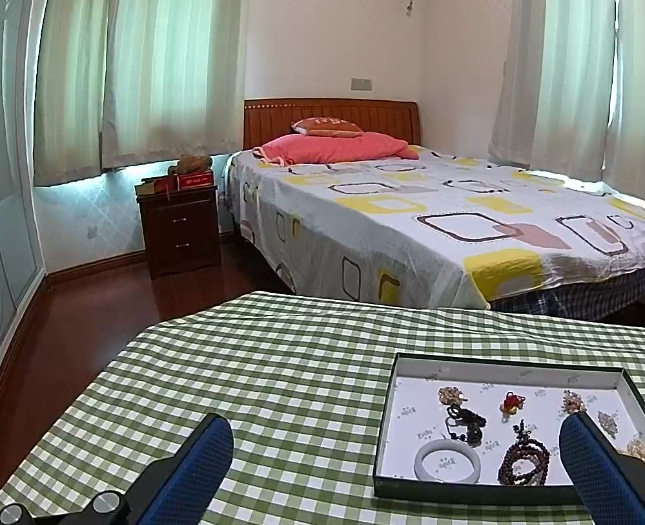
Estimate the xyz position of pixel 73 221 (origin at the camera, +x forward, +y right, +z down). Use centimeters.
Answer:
(218.5, -160.9, -30.0)

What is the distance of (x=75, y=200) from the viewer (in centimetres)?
215.1

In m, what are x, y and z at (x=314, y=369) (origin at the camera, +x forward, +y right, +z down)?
(0.539, -0.014, 0.147)

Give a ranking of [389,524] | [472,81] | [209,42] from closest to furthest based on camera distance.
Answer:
[389,524], [209,42], [472,81]

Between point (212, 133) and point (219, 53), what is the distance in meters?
0.511

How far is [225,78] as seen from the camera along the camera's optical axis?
2244 millimetres

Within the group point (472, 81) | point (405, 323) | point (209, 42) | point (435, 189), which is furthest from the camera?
point (472, 81)

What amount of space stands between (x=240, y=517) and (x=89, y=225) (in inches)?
96.53

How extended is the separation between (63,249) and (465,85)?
9.499 feet

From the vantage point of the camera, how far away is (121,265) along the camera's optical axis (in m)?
2.406

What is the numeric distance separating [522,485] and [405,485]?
0.110 metres

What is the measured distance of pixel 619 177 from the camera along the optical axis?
4.939ft

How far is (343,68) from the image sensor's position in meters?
2.685

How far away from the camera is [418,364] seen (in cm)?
50.1

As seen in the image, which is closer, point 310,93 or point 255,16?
point 255,16

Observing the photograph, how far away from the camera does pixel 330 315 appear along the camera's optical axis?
67.4 centimetres

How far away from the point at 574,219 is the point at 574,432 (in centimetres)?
129.6

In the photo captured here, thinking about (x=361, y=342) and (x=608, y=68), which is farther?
(x=608, y=68)

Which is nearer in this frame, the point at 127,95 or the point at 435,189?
the point at 435,189

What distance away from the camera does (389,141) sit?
2.421 metres

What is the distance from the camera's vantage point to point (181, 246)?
7.249ft

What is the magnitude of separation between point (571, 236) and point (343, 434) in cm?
91.3

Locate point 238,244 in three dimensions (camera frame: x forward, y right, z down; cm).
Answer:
(263.4, -56.5, -12.5)
